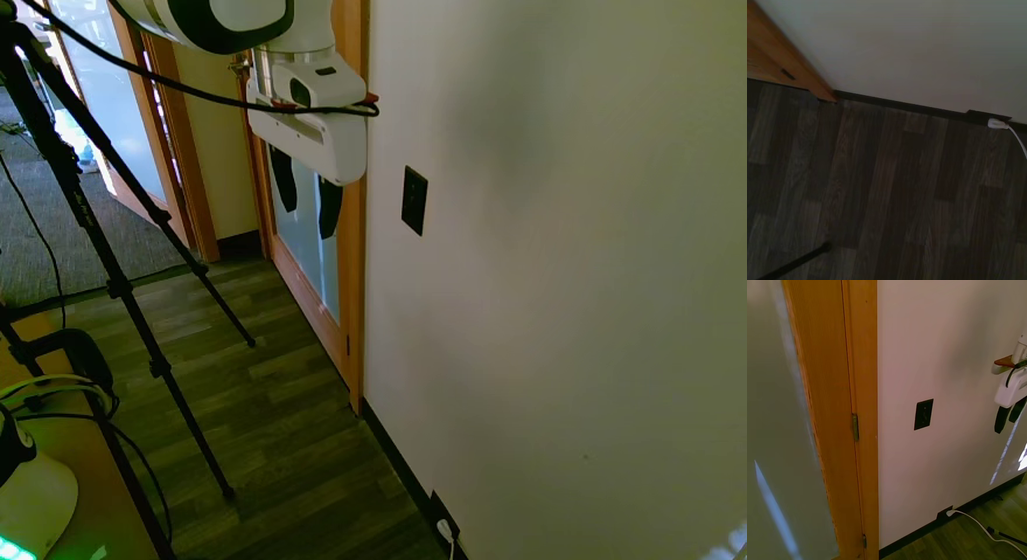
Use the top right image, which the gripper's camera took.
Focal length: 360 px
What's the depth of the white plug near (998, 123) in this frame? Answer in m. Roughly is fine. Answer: 1.06 meters
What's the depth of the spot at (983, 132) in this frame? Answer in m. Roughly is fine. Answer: 1.15 meters
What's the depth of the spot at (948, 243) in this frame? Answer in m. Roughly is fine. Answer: 1.14 meters
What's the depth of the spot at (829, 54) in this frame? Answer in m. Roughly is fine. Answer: 0.74 meters
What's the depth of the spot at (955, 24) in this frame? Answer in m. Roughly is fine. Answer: 0.49 meters
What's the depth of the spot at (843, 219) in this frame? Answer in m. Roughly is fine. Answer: 1.16 meters
